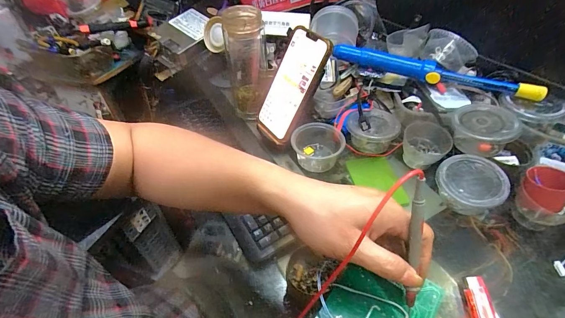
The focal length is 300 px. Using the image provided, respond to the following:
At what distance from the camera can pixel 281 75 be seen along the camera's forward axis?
469 millimetres

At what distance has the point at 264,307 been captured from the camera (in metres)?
0.442

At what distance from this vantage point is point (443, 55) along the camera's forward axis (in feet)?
1.542

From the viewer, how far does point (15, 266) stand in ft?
0.648

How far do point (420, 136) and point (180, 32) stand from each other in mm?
542

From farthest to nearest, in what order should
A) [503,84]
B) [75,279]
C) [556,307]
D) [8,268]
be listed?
[503,84]
[556,307]
[75,279]
[8,268]

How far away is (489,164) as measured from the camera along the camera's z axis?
0.391 meters

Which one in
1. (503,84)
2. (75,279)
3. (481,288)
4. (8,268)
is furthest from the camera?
(503,84)

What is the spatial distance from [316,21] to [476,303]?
482 millimetres

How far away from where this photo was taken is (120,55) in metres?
0.707

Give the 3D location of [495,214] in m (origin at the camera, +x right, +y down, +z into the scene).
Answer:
(0.308, 0.080, 0.436)

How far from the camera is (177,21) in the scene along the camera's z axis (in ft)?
2.213

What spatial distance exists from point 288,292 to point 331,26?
0.460 meters

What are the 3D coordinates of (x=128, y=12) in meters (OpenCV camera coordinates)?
(-0.421, -0.402, 0.825)

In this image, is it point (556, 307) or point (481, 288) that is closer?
point (481, 288)

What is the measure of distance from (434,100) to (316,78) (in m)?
0.189

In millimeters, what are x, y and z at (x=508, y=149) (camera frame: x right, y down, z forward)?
(327, -14, 436)

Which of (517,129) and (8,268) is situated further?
(517,129)

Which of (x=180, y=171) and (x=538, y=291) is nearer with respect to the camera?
(x=180, y=171)

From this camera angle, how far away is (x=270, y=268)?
475 mm

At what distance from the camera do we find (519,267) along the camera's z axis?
1.320 feet

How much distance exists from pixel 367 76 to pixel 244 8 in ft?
0.740

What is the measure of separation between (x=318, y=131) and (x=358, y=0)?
26.9 centimetres
